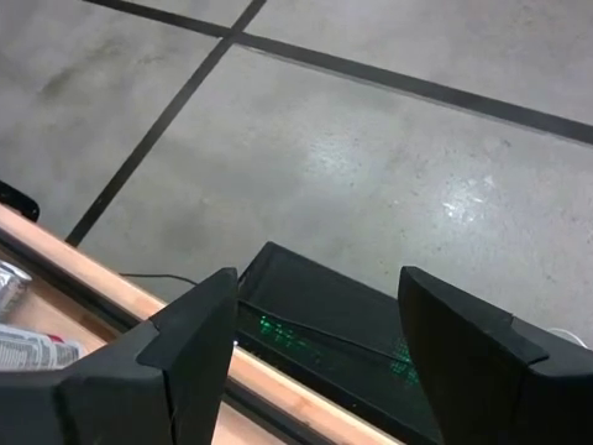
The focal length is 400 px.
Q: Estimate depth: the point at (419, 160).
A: 137.9cm
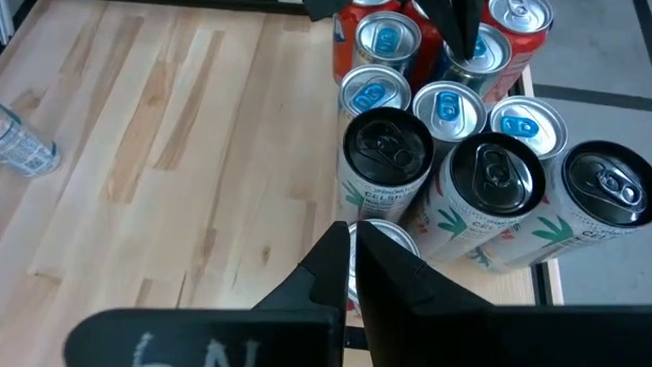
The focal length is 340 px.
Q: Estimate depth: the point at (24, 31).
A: 52.0cm
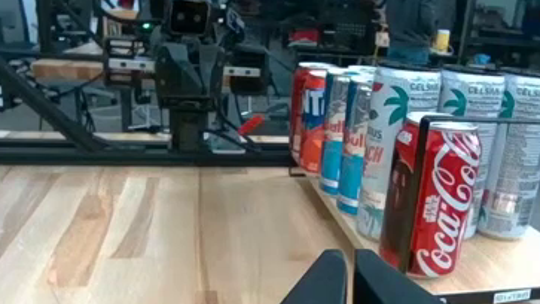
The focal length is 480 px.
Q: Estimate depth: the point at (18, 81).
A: 70.1cm
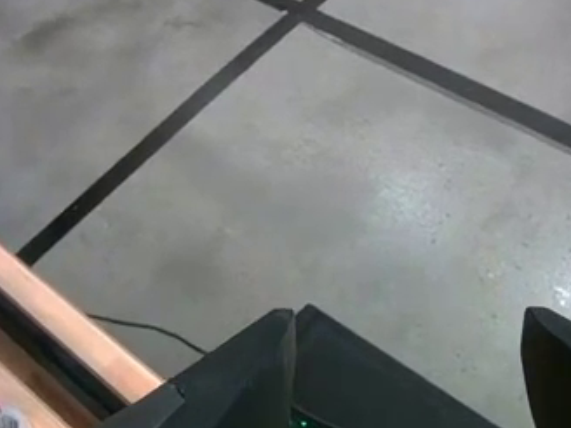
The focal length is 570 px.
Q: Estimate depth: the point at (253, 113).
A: 171.6cm
